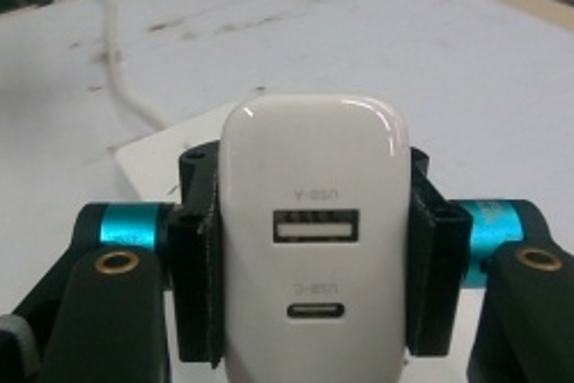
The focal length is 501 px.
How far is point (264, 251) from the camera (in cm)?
9.5
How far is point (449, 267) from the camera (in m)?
0.086
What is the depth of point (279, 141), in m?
0.093
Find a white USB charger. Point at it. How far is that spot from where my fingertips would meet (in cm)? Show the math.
Where the fingertips would meet: at (298, 239), depth: about 11.2 cm
White USB charger: at (310, 246), depth: about 9.4 cm
Ahead = object depth - fingertip depth = 9.4 - 11.2 = -1.8 cm
Right of the fingertips: about 0.1 cm
Down from the fingertips: about 0.0 cm
Straight-line distance = sqrt(ahead^2 + right^2 + down^2) = sqrt((-1.8)^2 + 0.1^2 + 0.0^2) = 1.8 cm
